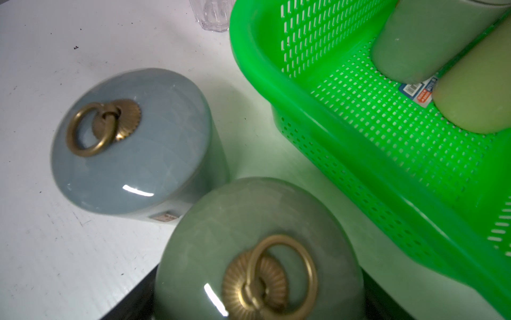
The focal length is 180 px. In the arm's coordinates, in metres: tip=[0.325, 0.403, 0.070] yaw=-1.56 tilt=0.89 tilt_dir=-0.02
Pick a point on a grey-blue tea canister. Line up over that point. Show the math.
Grey-blue tea canister: pixel (139, 157)
Spot straight below the gripper: (257, 260)
Offset right in the picture ≈ -0.054 m
Offset up in the picture ≈ 0.039 m
Picture right, in the arm's axes = (cos(yaw), sin(yaw)) = (cos(-1.56), sin(-1.56)) = (0.011, -1.000)
Picture up, in the arm's axes = (-sin(yaw), cos(yaw)) = (1.000, 0.011)
Move = offset right × picture right + offset up × picture up = -0.054 × (0.011, -1.000) + 0.039 × (1.000, 0.011) = (0.038, 0.054) m
Goal = tip + move = (0.325, 0.403) + (0.038, 0.054) = (0.363, 0.457) m
Length of the move = √(0.038² + 0.054²) = 0.066 m
Lined up before the move (within 0.02 m)? 0.066 ≥ 0.02, so no
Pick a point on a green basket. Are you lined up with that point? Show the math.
Green basket: pixel (424, 175)
Spot straight below the gripper: (257, 260)
Offset right in the picture ≈ 0.164 m
Offset up in the picture ≈ 0.065 m
Picture right, in the arm's axes = (cos(yaw), sin(yaw)) = (cos(-1.56), sin(-1.56)) = (0.011, -1.000)
Picture up, in the arm's axes = (-sin(yaw), cos(yaw)) = (1.000, 0.011)
Move = offset right × picture right + offset up × picture up = 0.164 × (0.011, -1.000) + 0.065 × (1.000, 0.011) = (0.067, -0.163) m
Goal = tip + move = (0.325, 0.403) + (0.067, -0.163) = (0.392, 0.240) m
Length of the move = √(0.067² + (-0.163)²) = 0.176 m
Lined up (within 0.02 m)? 0.176 ≥ 0.02, so no
